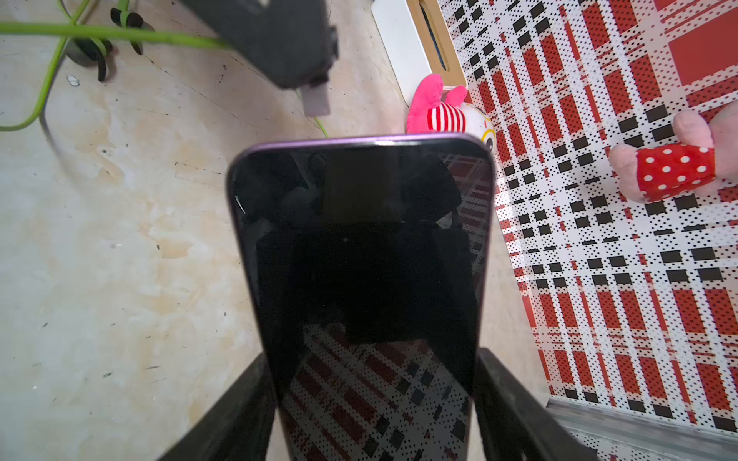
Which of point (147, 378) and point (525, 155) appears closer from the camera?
point (147, 378)

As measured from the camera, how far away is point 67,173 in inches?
6.71

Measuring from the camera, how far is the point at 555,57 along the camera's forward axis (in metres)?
0.498

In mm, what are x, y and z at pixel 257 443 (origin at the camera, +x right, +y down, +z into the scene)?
(-36, 64, 81)

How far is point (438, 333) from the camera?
3.37 inches

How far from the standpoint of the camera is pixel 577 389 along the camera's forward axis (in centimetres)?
55.0

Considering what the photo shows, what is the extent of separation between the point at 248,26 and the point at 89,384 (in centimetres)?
21.9

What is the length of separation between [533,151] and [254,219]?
0.631m

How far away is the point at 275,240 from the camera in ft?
0.259

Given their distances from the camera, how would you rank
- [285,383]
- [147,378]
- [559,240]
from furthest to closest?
[559,240] → [147,378] → [285,383]

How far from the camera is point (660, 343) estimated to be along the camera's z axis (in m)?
0.452

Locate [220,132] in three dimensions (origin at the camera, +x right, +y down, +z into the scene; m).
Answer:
(-0.141, -0.081, 0.239)

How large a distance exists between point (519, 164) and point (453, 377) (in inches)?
23.85

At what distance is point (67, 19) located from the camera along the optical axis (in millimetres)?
184

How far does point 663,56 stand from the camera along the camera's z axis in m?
0.400

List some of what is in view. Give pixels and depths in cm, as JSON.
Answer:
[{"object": "purple-edged phone", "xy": [359, 247], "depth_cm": 8.0}]

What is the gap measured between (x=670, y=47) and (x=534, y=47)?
197mm
